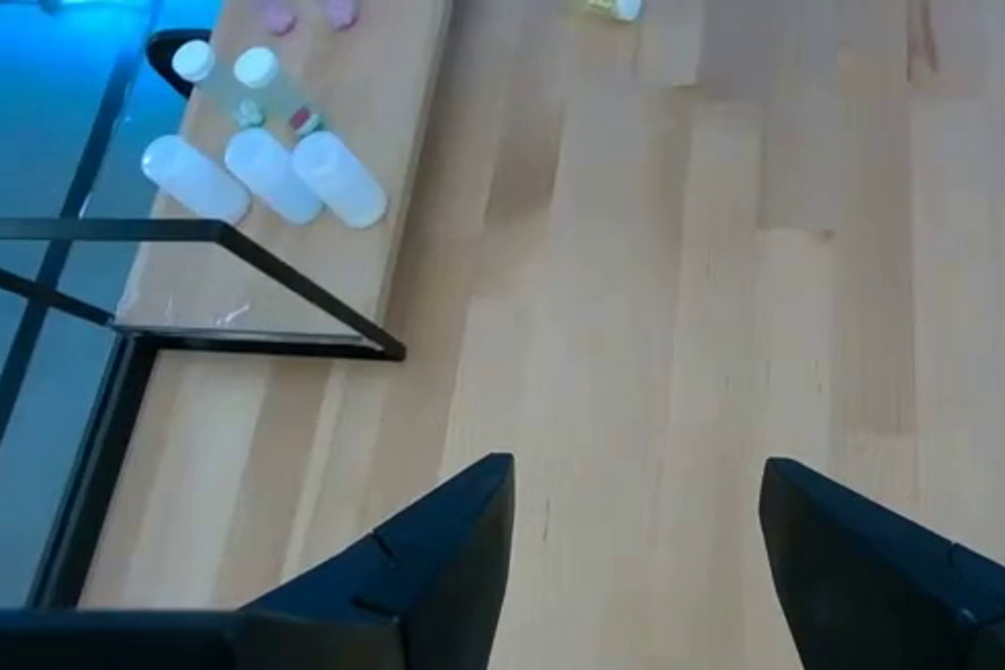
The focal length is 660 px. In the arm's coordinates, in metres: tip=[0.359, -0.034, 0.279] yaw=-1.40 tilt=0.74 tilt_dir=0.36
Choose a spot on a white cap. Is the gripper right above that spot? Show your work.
White cap: at (258, 62)
Where the gripper would land: (689, 593)
Error right in the image ≈ -0.247 m
Error up in the image ≈ 0.316 m
Image right, in the arm's axes = (cos(yaw), sin(yaw)) = (cos(-1.40), sin(-1.40)) = (0.170, -0.985)
Image up, in the arm's axes = (-sin(yaw), cos(yaw)) = (0.985, 0.170)
Move = error right × image right + error up × image up = -0.247 × (0.170, -0.985) + 0.316 × (0.985, 0.170) = (0.269, 0.297) m
Target = tip + move = (0.359, -0.034) + (0.269, 0.297) = (0.628, 0.263) m
Length of the move = √(0.269² + 0.297²) = 0.401 m
Lined up (within 0.02 m)? 0.401 ≥ 0.02, so no
